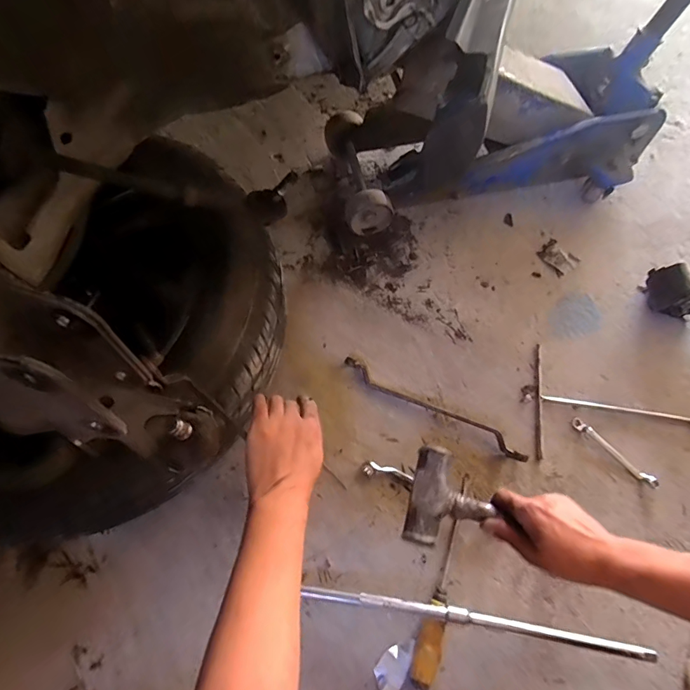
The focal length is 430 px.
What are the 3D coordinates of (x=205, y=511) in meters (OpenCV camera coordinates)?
(-0.193, 0.230, 0.591)

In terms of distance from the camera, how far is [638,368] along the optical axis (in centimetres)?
69.8

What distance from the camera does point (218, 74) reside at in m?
0.465

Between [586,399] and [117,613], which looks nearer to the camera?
[117,613]

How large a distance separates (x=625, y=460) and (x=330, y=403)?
44.9cm

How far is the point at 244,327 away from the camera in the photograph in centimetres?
51.3

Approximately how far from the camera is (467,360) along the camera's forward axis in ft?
2.309

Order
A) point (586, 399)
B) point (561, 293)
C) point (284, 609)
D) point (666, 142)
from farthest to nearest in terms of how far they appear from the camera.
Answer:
point (666, 142), point (561, 293), point (586, 399), point (284, 609)

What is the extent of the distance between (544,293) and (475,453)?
0.323 metres

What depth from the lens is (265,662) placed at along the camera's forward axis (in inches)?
11.50

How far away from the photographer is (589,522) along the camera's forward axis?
45.2cm

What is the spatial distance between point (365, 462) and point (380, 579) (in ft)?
0.498

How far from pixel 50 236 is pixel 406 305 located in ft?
1.688

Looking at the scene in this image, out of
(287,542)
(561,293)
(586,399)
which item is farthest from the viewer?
(561,293)

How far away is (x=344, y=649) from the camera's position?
0.534 metres

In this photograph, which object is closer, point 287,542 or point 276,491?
point 287,542

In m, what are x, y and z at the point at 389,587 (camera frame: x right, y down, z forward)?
(0.058, 0.316, 0.556)

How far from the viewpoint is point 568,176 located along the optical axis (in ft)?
2.642

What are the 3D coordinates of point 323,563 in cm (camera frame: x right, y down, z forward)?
(-2.8, 29.2, 57.0)

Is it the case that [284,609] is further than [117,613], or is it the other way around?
[117,613]

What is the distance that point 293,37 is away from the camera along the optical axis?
1.471 ft

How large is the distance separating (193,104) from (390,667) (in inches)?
27.90

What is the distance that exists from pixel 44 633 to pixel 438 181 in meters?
0.720
